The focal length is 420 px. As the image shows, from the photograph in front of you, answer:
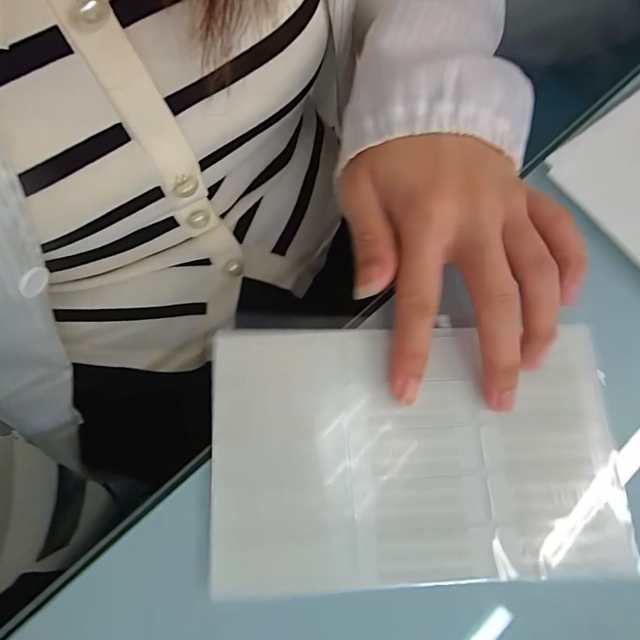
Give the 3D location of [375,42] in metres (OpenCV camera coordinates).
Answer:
(0.026, -0.128, 0.197)

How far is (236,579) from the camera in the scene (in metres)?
0.176

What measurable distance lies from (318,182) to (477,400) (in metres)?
0.216

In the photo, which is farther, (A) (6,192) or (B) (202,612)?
(B) (202,612)

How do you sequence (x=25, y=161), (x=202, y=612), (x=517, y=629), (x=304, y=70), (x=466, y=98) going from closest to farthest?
(x=25, y=161) → (x=466, y=98) → (x=304, y=70) → (x=517, y=629) → (x=202, y=612)

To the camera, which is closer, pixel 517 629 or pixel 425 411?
pixel 425 411

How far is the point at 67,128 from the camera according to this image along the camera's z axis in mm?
177

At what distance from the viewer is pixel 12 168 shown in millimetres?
168

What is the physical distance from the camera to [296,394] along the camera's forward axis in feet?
0.671

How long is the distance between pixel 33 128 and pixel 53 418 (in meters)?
0.216

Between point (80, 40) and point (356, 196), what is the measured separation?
0.429 feet

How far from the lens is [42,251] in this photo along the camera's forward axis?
0.204 meters

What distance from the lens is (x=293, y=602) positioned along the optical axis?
0.779m

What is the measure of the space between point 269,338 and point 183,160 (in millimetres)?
102

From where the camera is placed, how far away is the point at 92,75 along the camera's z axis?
17.5cm

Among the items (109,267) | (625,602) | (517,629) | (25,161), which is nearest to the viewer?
(25,161)

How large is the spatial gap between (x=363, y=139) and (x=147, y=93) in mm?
100

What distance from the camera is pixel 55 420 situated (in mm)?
305

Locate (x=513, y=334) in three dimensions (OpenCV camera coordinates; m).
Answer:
(0.085, 0.006, 0.186)

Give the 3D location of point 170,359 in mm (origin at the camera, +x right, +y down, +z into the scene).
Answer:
(-113, 30, 313)

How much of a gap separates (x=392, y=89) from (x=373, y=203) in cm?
4.9

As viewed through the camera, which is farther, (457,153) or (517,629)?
(517,629)

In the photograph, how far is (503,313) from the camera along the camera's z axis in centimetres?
18.3
